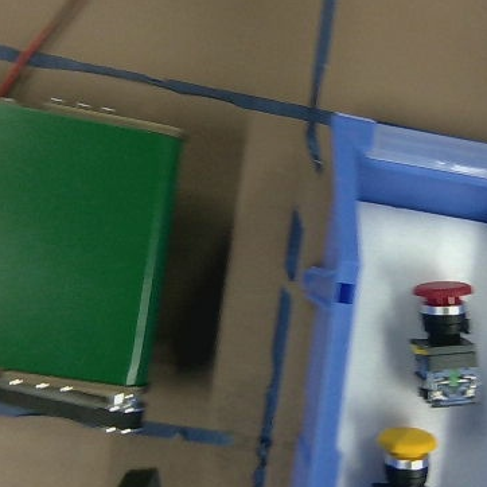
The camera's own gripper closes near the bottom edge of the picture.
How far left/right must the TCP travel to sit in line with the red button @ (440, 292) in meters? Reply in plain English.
0.076 metres right, approximately.
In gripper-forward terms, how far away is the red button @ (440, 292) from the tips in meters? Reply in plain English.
Estimated 0.240 metres.
